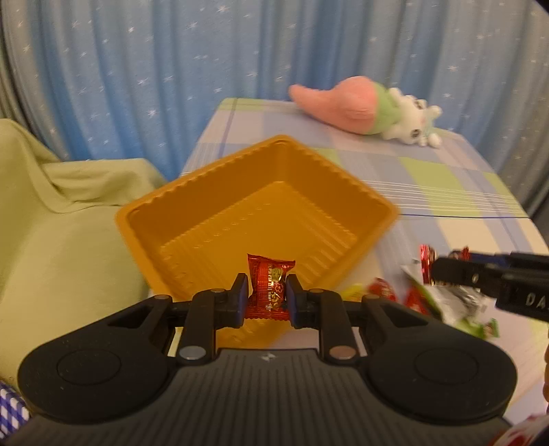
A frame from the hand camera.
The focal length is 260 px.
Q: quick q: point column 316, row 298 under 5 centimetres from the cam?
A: no
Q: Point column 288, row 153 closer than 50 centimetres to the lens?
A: yes
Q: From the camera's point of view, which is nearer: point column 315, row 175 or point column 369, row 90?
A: point column 315, row 175
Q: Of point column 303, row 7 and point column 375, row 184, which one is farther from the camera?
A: point column 303, row 7
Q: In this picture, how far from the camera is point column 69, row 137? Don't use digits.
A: seventy-six centimetres
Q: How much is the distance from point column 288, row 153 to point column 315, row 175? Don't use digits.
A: six centimetres
